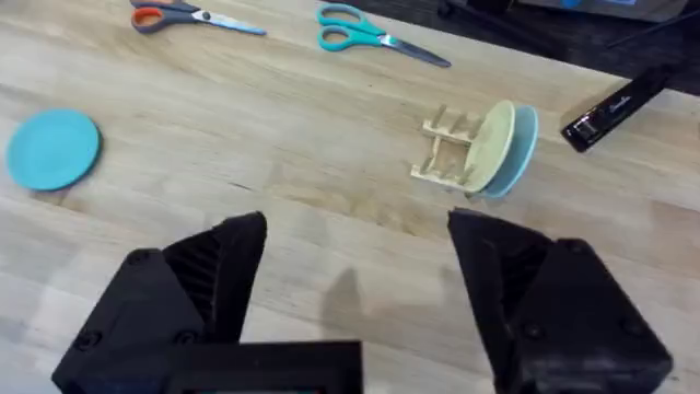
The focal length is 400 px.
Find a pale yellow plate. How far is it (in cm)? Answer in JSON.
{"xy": [491, 142], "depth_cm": 46.0}
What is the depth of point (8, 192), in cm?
50.9
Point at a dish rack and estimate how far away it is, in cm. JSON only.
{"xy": [444, 153], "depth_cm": 53.9}
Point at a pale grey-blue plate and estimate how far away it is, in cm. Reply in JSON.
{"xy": [525, 148], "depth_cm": 42.7}
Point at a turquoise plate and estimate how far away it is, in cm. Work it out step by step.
Position in the image: (51, 148)
Endpoints: (7, 151), (101, 151)
Size in pixels = 101 - 7 = 94 px
Real size ≈ 12.1 cm
Distance = focal length · real size / size in pixels = 400 · 12.1 / 94 = 51.5 cm
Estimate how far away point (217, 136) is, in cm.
54.0
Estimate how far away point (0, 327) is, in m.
0.460
